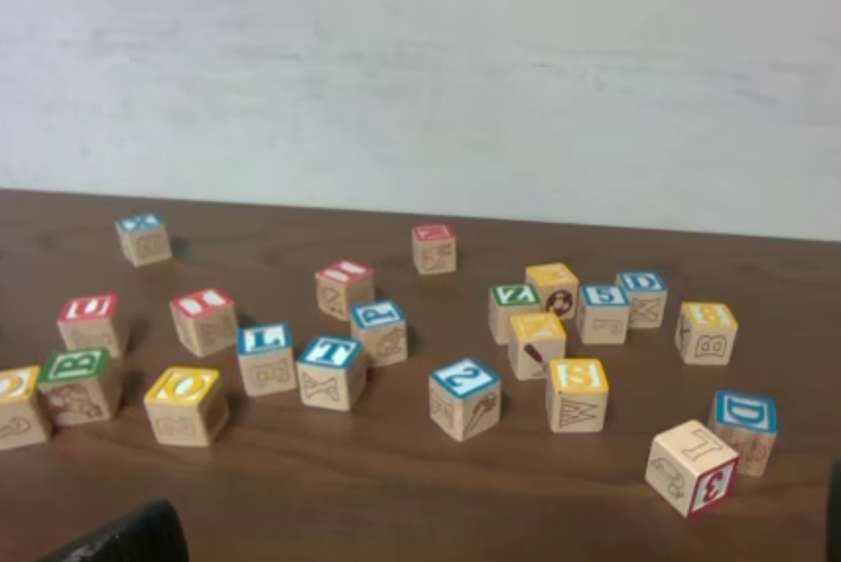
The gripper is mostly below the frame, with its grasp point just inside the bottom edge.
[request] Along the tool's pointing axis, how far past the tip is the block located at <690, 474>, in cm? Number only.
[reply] 16.7
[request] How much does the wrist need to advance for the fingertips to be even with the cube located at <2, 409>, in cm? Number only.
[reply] 20.0
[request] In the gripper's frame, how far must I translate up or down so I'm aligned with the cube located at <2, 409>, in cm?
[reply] down: 10.1
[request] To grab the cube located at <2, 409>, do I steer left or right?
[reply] left
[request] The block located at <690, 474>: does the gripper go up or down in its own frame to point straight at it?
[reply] down
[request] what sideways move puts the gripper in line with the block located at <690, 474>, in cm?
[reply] right: 8.5
